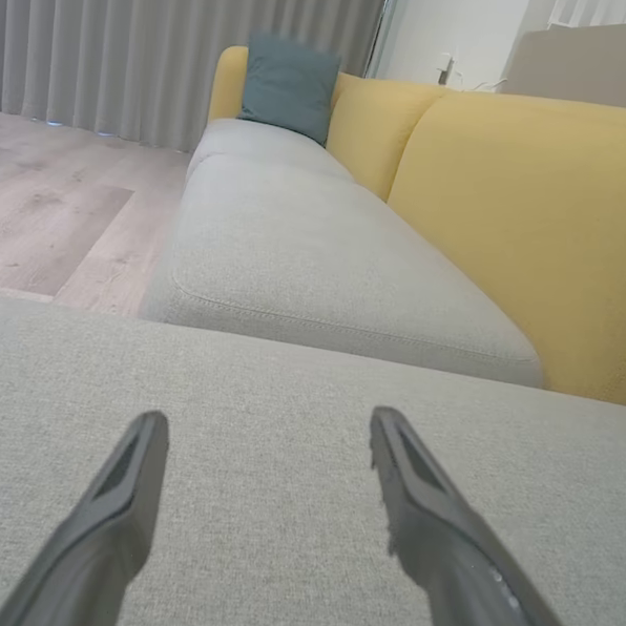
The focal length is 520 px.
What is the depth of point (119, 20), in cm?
310.9
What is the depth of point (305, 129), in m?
2.56
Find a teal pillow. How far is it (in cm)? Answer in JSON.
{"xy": [291, 70], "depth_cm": 252.0}
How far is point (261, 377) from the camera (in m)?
0.40
